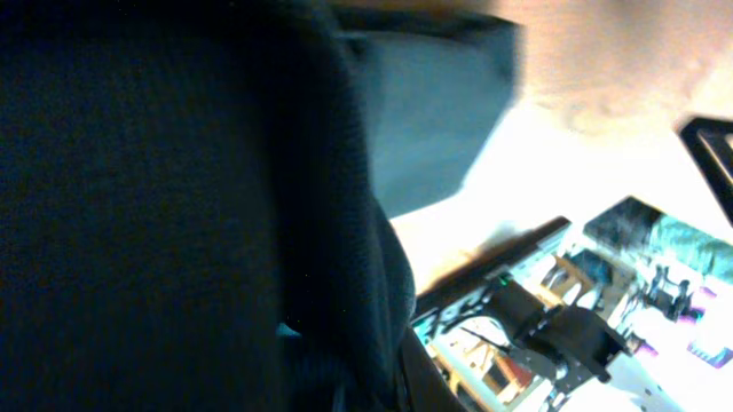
Question: Measure the spot at pixel (694, 105) to the spot at pixel (425, 313), straight line. Use inches.
Answer: 28.2

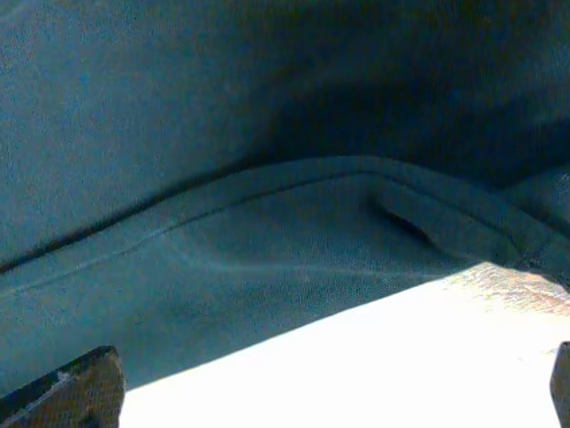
Question: Measure the spot at pixel (31, 241) to the spot at pixel (86, 425), straight line. Use inches.
Answer: 4.9

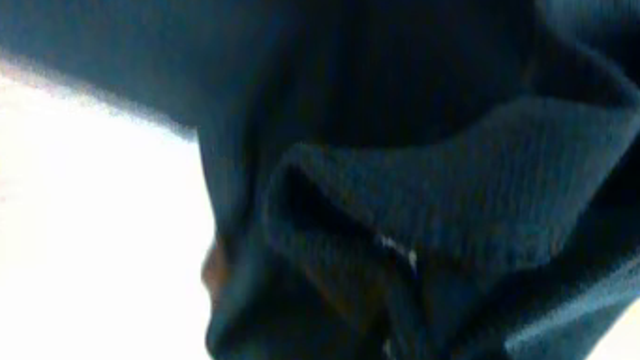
Question: Measure the spot at pixel (25, 194) to the spot at pixel (239, 141), straight line. Use inches.
Answer: 2.4

